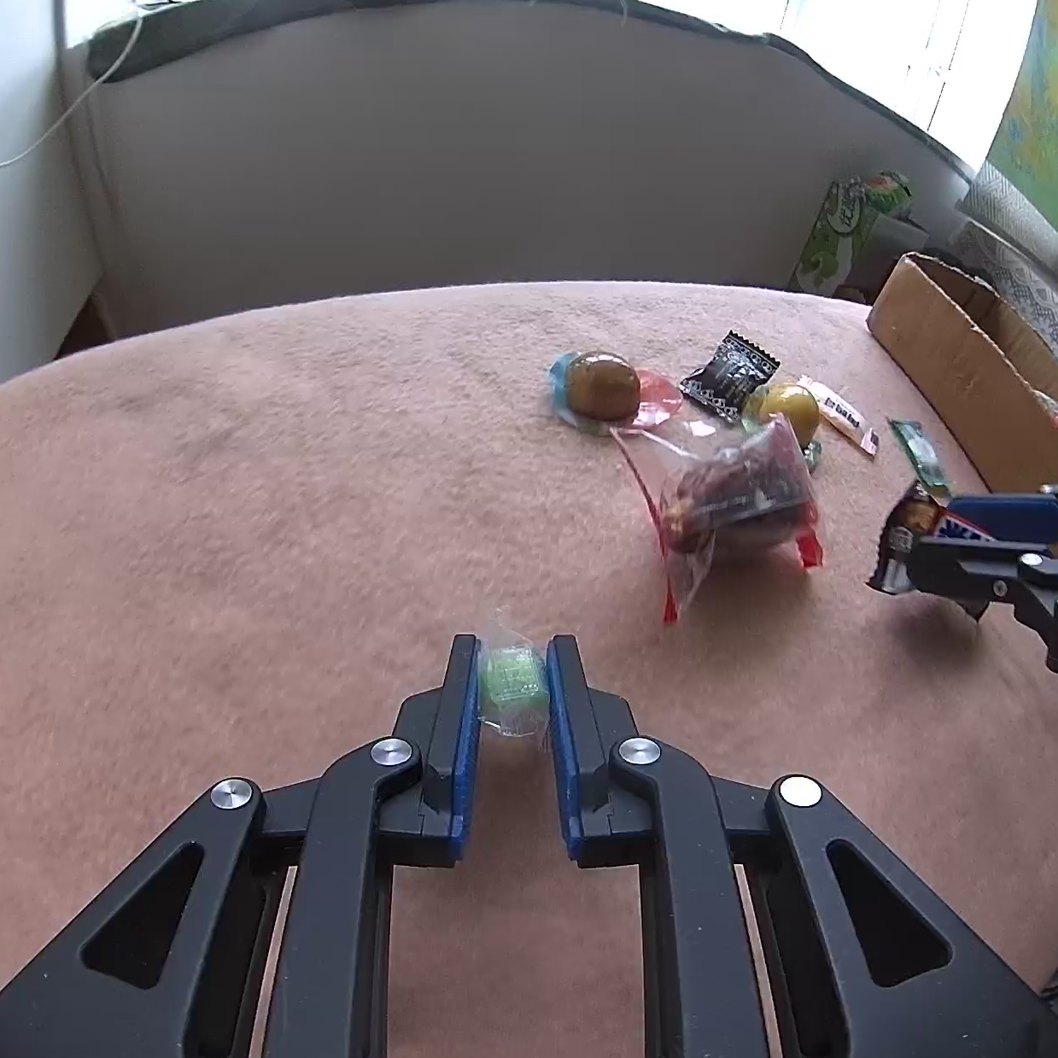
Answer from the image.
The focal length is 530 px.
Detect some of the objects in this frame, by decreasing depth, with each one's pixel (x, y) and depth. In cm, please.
- black candy packet: [738, 365]; 20.6 cm
- green candy wrapper: [922, 455]; 20.4 cm
- yellow round candy: [792, 400]; 18.9 cm
- brown round candy: [602, 386]; 18.0 cm
- clear plastic snack package: [712, 493]; 13.7 cm

